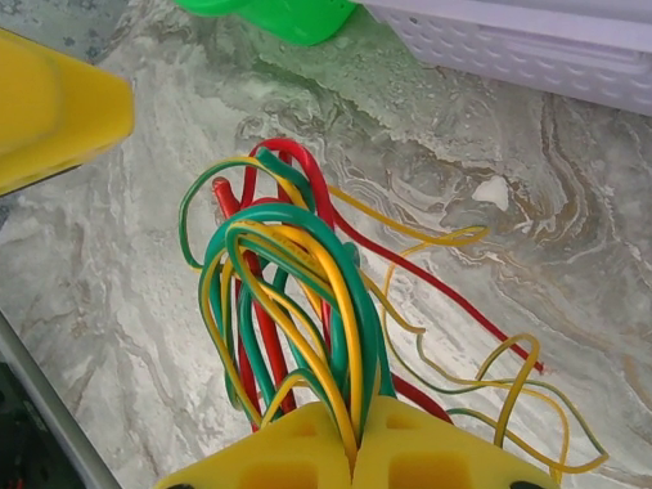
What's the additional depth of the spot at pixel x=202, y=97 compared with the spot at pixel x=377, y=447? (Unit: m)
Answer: 0.381 meters
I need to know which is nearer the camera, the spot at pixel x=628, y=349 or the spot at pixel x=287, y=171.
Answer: the spot at pixel x=287, y=171
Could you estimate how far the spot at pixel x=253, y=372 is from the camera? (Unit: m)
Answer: 0.110 meters
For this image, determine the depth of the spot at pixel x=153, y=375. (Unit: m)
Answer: 0.381 meters
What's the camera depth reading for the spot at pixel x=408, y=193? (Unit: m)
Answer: 0.305 meters
